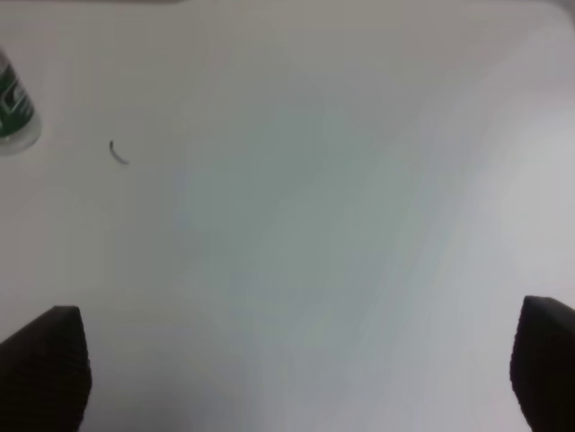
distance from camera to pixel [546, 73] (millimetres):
547
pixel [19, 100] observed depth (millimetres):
442
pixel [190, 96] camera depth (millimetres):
524
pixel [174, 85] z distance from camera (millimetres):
532
